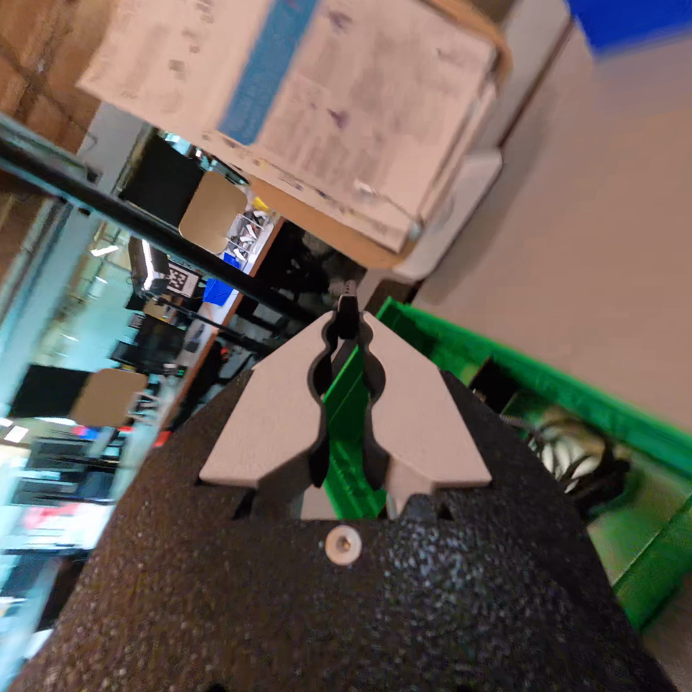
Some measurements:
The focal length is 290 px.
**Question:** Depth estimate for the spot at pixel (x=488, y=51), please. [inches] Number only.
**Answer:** 14.4

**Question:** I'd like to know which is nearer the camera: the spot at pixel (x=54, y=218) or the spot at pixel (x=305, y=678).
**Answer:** spot at pixel (x=305, y=678)

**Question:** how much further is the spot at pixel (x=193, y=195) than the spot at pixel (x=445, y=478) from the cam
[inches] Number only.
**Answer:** 50.1

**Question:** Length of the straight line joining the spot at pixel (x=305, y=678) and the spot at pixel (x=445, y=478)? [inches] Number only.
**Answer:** 1.6

